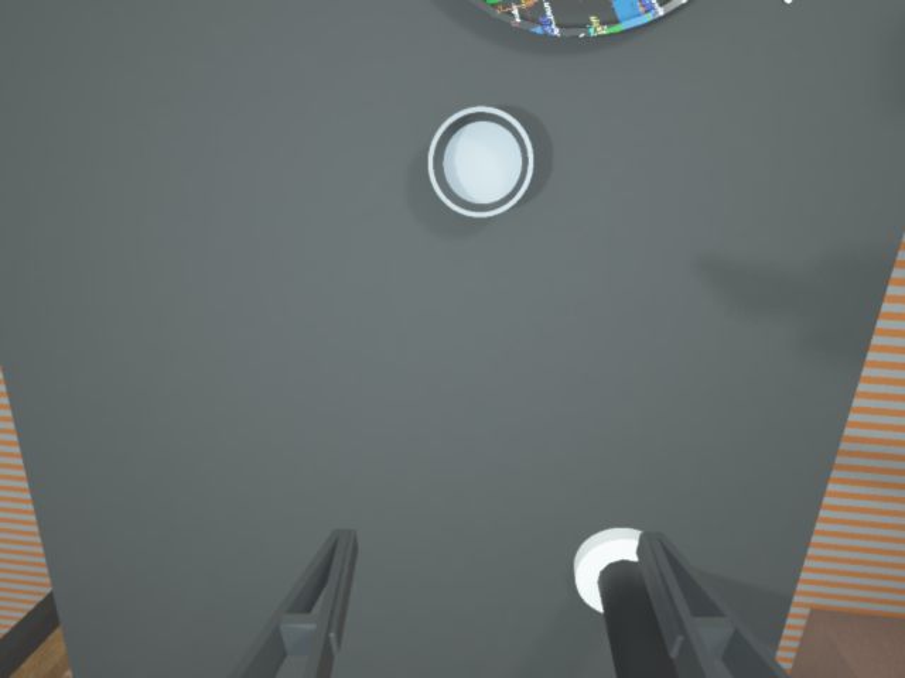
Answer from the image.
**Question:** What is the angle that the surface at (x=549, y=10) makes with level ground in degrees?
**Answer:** approx. 23°

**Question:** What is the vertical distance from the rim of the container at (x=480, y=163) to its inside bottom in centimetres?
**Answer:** approx. 3 cm

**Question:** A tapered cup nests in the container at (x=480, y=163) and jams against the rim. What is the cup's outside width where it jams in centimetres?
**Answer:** approx. 7 cm

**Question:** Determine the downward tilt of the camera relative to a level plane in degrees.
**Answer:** approx. 71°

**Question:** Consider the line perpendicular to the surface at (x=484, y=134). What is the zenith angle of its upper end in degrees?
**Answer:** approx. 0°

